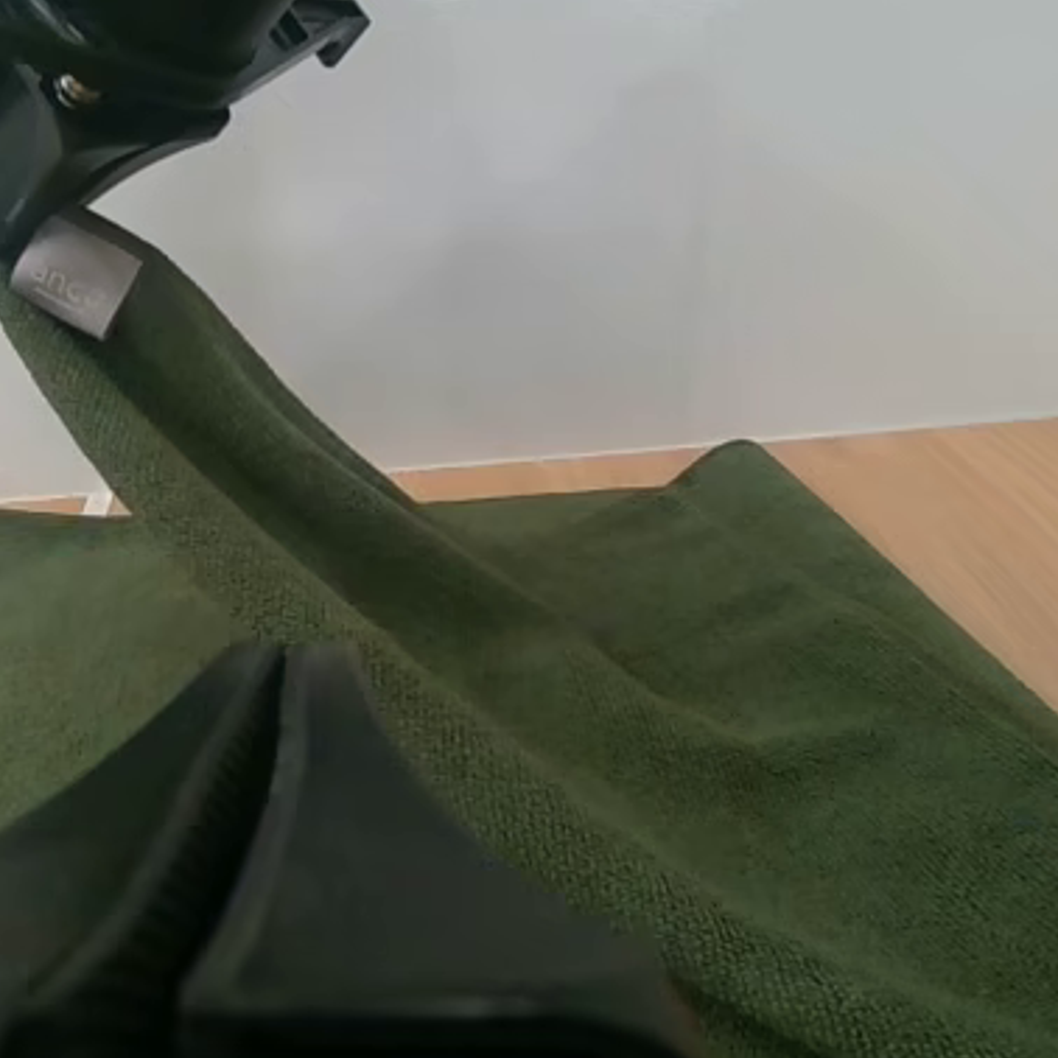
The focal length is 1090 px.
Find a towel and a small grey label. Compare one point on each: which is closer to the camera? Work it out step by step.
Towel: pixel (804, 703), depth ≈ 33.6 cm
Small grey label: pixel (79, 275), depth ≈ 28.3 cm
Comparison: 28.3 < 33.6
Closer: small grey label
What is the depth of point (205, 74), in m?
0.25
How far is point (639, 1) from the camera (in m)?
0.41
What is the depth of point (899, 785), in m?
0.30
